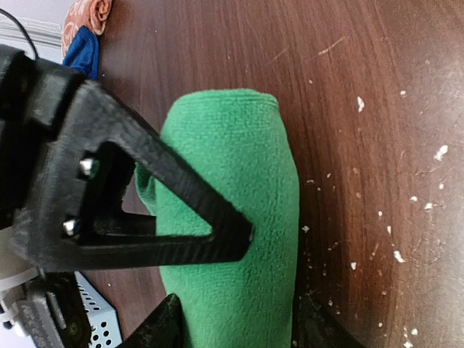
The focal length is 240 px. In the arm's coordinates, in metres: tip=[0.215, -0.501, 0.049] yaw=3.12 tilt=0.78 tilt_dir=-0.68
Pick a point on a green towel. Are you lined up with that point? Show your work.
Green towel: pixel (229, 133)
Going straight down, the gripper lands at: (240, 307)
Gap right in the picture: about 0.008 m (measured in the arm's xy plane; from this camera angle, the point appears left of the landing spot)
Gap up in the picture: about 0.068 m
Picture right, in the arm's axes = (cos(yaw), sin(yaw)) = (cos(3.12), sin(3.12)) = (-1.000, 0.022)
Picture up, in the arm's axes = (-sin(yaw), cos(yaw)) = (-0.022, -1.000)
Move = gap right * picture right + gap up * picture up = 0.008 * (-1.000, 0.022) + 0.068 * (-0.022, -1.000) = (-0.009, -0.068) m
Target = tip + move = (0.215, -0.501) + (-0.009, -0.068) = (0.206, -0.569) m
Distance to move = sqrt((-0.009)^2 + (-0.068)^2) = 0.069 m
Lined up (within 0.02 m)? 0.069 >= 0.02, so no
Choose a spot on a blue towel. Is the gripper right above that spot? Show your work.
Blue towel: pixel (83, 56)
Going straight down, the gripper lands at: (240, 307)
Gap right in the picture: about -0.297 m
Gap up in the picture: about 0.244 m
Picture right, in the arm's axes = (cos(yaw), sin(yaw)) = (cos(3.12), sin(3.12)) = (-1.000, 0.022)
Picture up, in the arm's axes = (-sin(yaw), cos(yaw)) = (-0.022, -1.000)
Move = gap right * picture right + gap up * picture up = -0.297 * (-1.000, 0.022) + 0.244 * (-0.022, -1.000) = (0.292, -0.251) m
Target = tip + move = (0.215, -0.501) + (0.292, -0.251) = (0.507, -0.752) m
Distance to move = sqrt(0.292^2 + (-0.251)^2) = 0.385 m
Lined up (within 0.02 m)? 0.385 >= 0.02, so no
